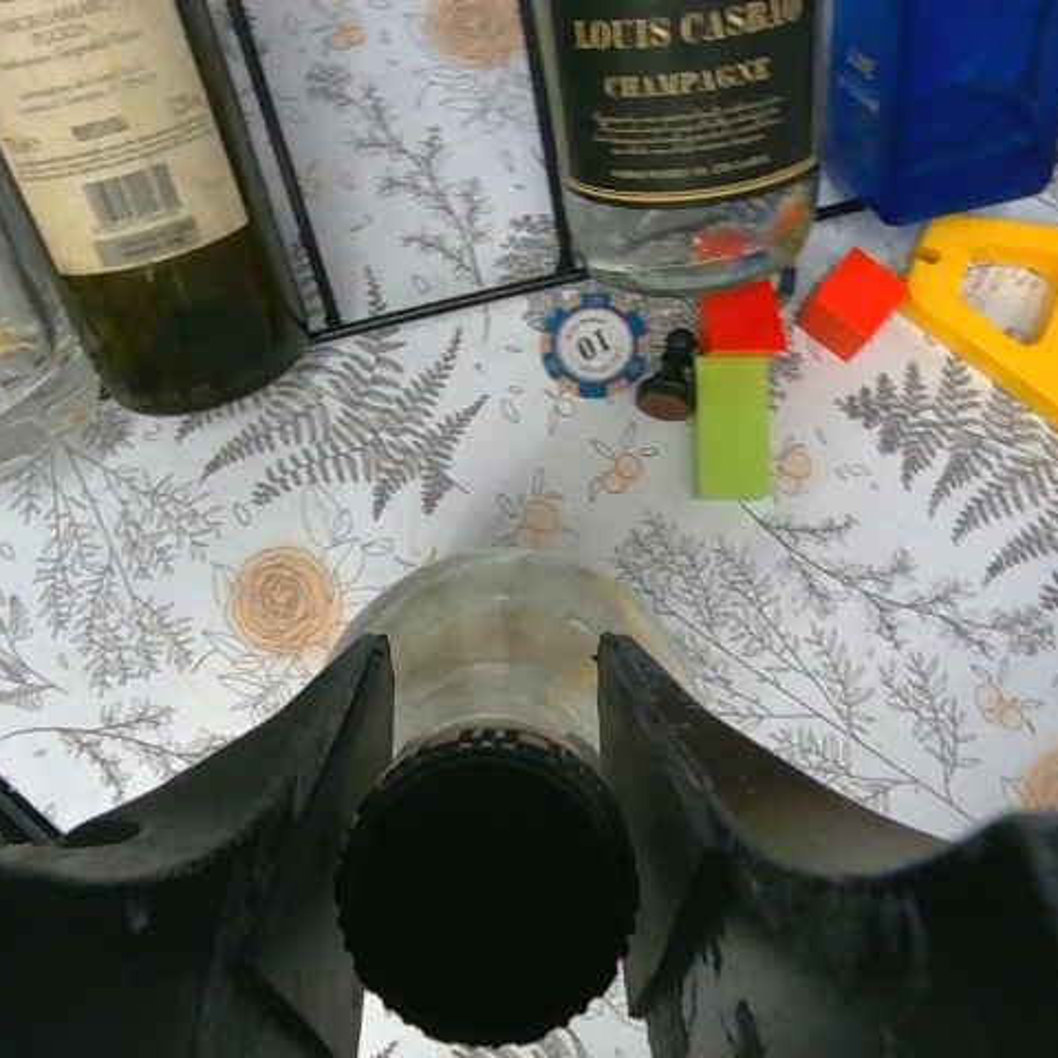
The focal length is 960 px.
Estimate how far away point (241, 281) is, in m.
0.290
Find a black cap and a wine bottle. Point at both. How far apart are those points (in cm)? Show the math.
Black cap: pixel (488, 891), depth ≈ 9.5 cm
Wine bottle: pixel (682, 82), depth ≈ 25.9 cm
Difference in the image plane ≈ 16.8 cm
Depth difference = 25.9 − 9.5 = 16.4 cm
Total distance = √(difference in the image plane² + depth difference²) = √(16.8² + 16.4²) = 23.5 cm
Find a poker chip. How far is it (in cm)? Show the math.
Location: (591, 342)
Edge pixels: (541, 344), (644, 344)
Size in the image = 644 − 541 = 103 px
Physical size ≈ 3.8 cm
Distance = focal length × physical size ÷ size in the image = 960 × 3.8 ÷ 103 = 35.4 cm
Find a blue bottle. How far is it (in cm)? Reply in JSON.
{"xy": [948, 67], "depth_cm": 29.5}
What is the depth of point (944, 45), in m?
0.292
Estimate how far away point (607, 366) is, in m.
0.352
